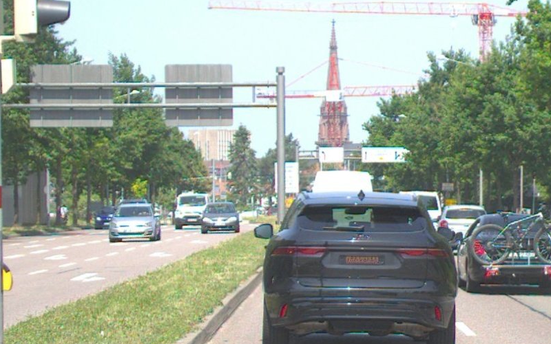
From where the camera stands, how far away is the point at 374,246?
2224cm

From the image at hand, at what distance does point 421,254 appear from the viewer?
72.8ft

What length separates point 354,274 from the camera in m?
22.2

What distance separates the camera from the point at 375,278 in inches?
866

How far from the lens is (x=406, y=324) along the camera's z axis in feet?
73.4

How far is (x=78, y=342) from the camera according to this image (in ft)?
68.2

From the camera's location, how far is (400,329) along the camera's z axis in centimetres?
2245

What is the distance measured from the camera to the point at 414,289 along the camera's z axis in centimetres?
2222
